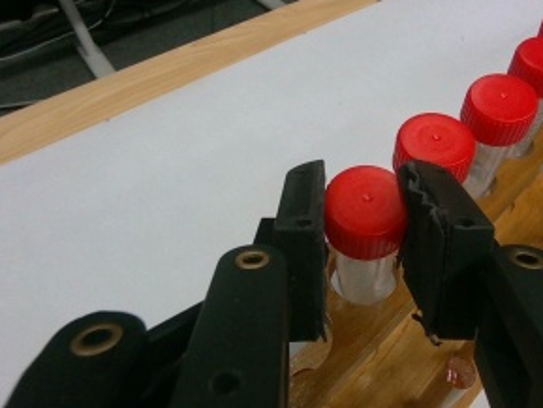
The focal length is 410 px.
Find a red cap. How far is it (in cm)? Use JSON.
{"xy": [363, 205], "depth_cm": 8.8}
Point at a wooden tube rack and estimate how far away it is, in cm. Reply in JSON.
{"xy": [380, 369], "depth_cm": 18.0}
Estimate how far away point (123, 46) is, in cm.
160.6
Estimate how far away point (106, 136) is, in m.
0.31
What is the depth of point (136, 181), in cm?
27.8
